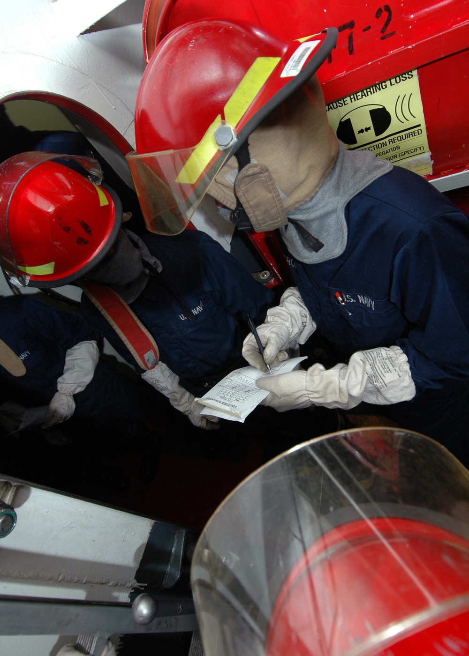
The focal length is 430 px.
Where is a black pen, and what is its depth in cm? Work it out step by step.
Position in the image: (257, 339)
Edge pixels: (247, 314), (270, 372)
Apparent size = √((270 - 247)² + (372 - 314)²) = 62 px
Real size ≈ 12.2 cm
Distance from the camera = focal length × real size / apparent size = 430 × 12.2 / 62 = 84.6 cm
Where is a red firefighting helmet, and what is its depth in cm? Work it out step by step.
Position in the image: (208, 107)
Edge pixels: (139, 199), (269, 34)
Apparent size = √((269 - 139)² + (199 - 34)²) = 210 px
Real size ≈ 31.2 cm
Distance from the camera = focal length × real size / apparent size = 430 × 31.2 / 210 = 63.9 cm
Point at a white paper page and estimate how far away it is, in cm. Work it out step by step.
Position in the image: (240, 391)
Edge pixels: (201, 413), (305, 357)
Apparent size = √((305 - 201)² + (413 - 357)²) = 118 px
Real size ≈ 21.2 cm
Distance from the camera = focal length × real size / apparent size = 430 × 21.2 / 118 = 77.3 cm
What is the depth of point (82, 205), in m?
0.842
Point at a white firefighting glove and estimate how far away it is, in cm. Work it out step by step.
Position in the image: (344, 383)
Edge pixels: (257, 385), (410, 372)
Apparent size = √((410 - 257)² + (385 - 372)²) = 154 px
Real size ≈ 27.1 cm
Distance from the camera = focal length × real size / apparent size = 430 × 27.1 / 154 = 75.7 cm
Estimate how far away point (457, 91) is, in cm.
78.4
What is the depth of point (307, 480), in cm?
42.0
